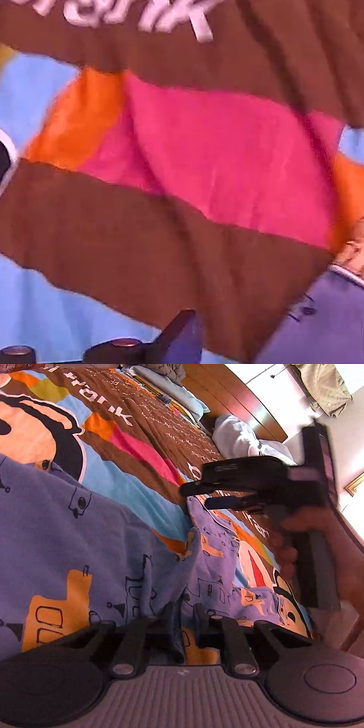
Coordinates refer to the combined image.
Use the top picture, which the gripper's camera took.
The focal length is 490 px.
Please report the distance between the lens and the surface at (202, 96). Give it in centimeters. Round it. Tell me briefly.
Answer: The surface at (202, 96) lies at roughly 30cm from the camera.
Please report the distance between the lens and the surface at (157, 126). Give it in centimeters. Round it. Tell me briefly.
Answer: The surface at (157, 126) lies at roughly 29cm from the camera.
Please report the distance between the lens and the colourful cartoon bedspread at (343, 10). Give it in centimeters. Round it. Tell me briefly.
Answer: The colourful cartoon bedspread at (343, 10) lies at roughly 34cm from the camera.
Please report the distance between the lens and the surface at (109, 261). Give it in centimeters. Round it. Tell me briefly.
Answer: The surface at (109, 261) lies at roughly 23cm from the camera.
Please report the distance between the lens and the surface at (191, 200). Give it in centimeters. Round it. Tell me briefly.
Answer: The surface at (191, 200) lies at roughly 25cm from the camera.
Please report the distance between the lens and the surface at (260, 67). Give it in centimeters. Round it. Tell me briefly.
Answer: The surface at (260, 67) lies at roughly 31cm from the camera.
